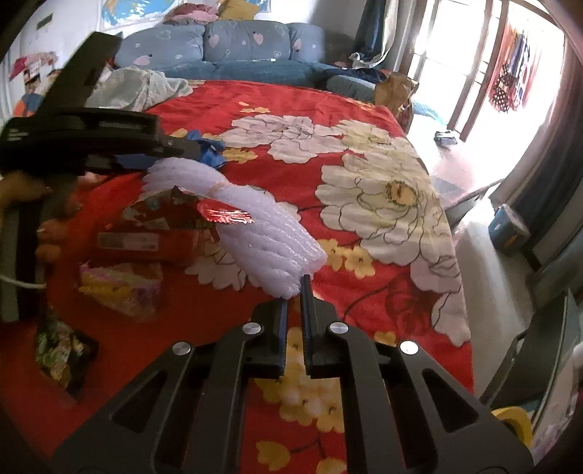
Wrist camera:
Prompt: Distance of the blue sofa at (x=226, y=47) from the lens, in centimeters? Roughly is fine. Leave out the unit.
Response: 165

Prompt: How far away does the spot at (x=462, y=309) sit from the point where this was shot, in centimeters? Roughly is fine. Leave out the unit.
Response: 14

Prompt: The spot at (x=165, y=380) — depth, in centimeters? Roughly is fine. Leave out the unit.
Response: 5

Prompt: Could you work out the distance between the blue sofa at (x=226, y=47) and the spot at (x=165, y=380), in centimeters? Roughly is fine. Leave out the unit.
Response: 258

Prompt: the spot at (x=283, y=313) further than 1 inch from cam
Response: yep

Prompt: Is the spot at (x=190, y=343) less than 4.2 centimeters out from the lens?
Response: nope

